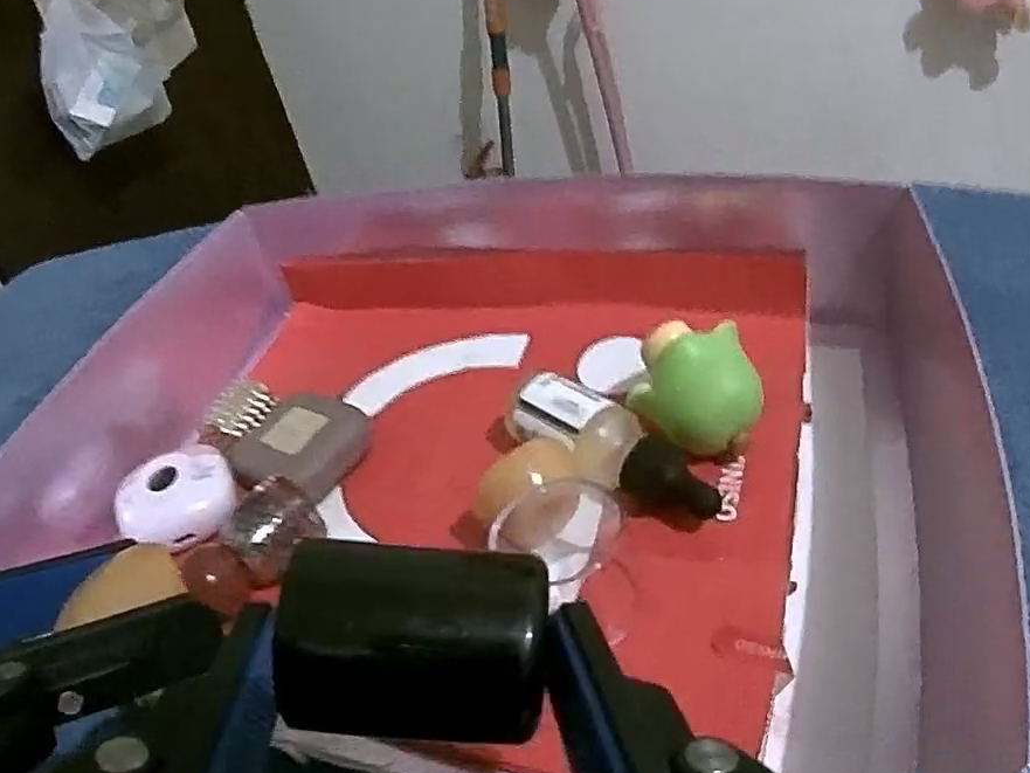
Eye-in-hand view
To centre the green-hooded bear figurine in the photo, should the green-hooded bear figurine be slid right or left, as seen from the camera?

left

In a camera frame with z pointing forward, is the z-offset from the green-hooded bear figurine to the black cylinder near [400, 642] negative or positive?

negative

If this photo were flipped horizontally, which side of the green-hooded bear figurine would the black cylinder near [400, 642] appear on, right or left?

right

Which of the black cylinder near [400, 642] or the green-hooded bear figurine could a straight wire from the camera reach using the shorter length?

the black cylinder

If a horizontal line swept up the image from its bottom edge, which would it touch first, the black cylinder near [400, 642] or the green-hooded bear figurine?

the black cylinder

